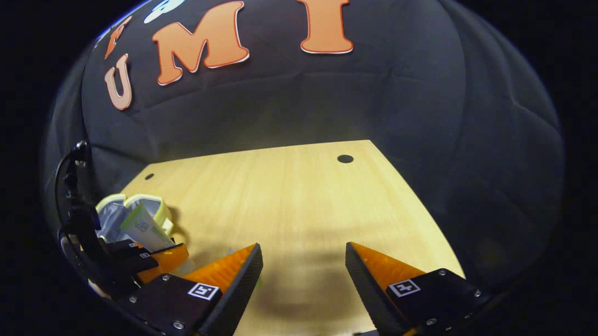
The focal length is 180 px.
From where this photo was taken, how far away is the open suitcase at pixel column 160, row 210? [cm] Estimated at 32.9 centimetres.
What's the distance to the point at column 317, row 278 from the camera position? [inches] That's 9.7 inches.
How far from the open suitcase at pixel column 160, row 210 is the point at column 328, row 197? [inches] Somewhere around 16.7 inches.
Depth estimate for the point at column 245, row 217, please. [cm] Close to 38.6 centimetres.
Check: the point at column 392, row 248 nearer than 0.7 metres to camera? yes
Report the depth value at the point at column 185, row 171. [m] Close to 0.609 metres.
